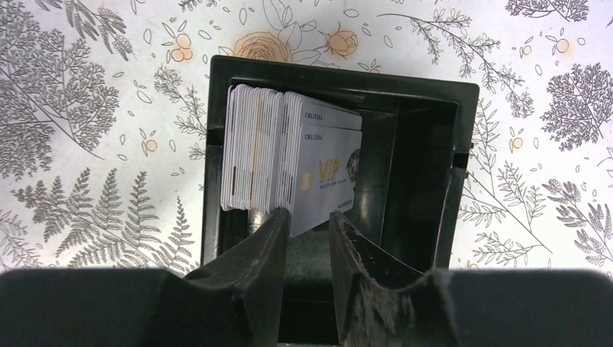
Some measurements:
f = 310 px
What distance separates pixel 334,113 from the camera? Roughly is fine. 7 inches
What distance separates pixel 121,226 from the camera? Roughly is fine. 9 inches
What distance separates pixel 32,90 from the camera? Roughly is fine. 8 inches
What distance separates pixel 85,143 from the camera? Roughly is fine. 8 inches
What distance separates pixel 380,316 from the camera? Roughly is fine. 2 inches
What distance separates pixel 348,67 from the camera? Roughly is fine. 8 inches
